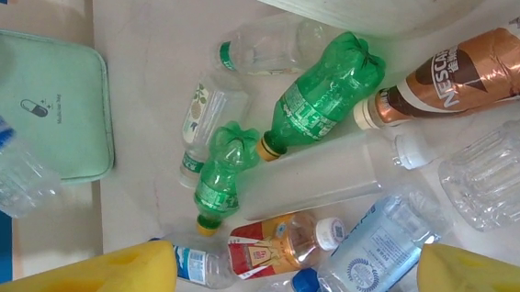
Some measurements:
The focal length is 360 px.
the green bottle at (347, 73) width (centimetres): 5.6
range to the green bottle at (347, 73) (centimetres): 32.5
Euclidean the green bottle at (347, 73)–the white cap at (329, 230) (centimetres): 15.0
